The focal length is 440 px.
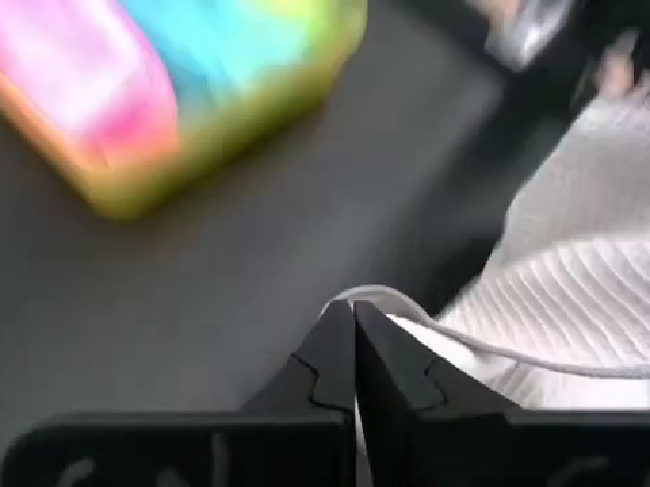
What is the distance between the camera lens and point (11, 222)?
0.252 metres

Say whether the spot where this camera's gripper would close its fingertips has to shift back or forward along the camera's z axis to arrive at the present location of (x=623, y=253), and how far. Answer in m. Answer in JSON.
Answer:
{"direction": "forward", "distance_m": 0.079}

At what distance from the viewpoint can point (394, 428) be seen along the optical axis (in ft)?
0.227

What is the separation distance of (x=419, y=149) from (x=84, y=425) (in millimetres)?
375

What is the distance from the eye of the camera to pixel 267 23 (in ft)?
1.072

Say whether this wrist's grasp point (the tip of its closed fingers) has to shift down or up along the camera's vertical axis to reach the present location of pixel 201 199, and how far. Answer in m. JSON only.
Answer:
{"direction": "up", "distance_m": 0.050}

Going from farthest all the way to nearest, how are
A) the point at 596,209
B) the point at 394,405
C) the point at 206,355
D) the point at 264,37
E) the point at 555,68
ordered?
the point at 555,68 → the point at 264,37 → the point at 206,355 → the point at 596,209 → the point at 394,405

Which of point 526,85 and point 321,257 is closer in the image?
point 321,257

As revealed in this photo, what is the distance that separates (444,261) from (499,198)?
0.310ft

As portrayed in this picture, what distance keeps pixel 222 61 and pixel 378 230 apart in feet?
0.529

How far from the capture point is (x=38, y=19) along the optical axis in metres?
0.247

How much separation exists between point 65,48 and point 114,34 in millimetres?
29

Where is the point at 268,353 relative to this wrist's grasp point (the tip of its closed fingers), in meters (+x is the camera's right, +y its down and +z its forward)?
(-0.041, 0.046, 0.151)

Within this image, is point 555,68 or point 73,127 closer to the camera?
point 73,127

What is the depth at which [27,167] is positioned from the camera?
0.892 feet

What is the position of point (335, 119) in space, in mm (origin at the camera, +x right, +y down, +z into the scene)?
(8, -104, 371)

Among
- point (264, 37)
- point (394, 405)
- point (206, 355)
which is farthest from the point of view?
point (264, 37)

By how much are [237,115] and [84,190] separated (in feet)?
0.364

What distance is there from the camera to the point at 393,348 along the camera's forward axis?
79mm

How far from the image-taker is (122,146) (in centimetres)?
24.6

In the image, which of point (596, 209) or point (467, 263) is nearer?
point (596, 209)

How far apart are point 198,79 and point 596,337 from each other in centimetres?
26.7

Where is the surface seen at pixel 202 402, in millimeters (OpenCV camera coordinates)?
(-67, 87, 237)

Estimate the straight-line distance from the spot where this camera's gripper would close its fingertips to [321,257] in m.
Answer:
0.193

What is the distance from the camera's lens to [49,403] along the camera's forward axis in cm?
21.5

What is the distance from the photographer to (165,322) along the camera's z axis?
25.1cm

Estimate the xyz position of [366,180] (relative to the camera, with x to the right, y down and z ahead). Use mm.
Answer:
(32, -50, 348)
